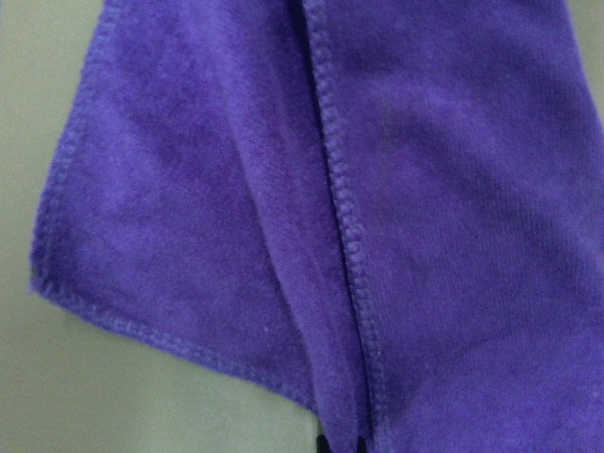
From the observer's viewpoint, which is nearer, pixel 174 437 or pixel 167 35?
pixel 167 35

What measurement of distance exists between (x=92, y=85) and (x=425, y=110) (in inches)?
4.05

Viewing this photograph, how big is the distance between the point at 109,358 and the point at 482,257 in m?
0.130

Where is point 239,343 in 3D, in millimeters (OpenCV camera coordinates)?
(-21, 40, 145)

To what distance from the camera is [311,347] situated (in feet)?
0.454

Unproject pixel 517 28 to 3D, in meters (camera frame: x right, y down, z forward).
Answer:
(0.065, -0.060, 0.132)

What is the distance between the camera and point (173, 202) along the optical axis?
5.51 inches

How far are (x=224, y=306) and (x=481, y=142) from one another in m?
0.096

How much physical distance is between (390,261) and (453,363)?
0.132 ft

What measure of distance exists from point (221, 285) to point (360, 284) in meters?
0.045

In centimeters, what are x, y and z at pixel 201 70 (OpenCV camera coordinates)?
(-3.2, -4.8, 13.6)

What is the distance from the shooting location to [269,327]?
144 mm

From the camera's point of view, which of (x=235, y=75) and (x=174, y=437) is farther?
(x=174, y=437)

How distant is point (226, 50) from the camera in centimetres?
12.8

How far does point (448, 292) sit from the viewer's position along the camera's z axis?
140 millimetres

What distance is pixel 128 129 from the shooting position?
0.137 meters

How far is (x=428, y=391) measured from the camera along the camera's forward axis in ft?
0.473

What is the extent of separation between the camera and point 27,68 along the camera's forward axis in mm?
136

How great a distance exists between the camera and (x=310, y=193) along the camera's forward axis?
13.6 centimetres

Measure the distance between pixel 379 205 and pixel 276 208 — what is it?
0.107 feet
